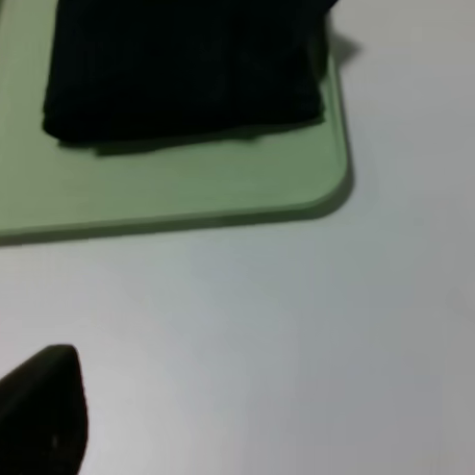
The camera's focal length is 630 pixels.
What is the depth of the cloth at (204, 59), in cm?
41.4
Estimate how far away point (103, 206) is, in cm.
40.6
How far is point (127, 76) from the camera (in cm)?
39.1
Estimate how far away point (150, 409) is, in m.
0.345
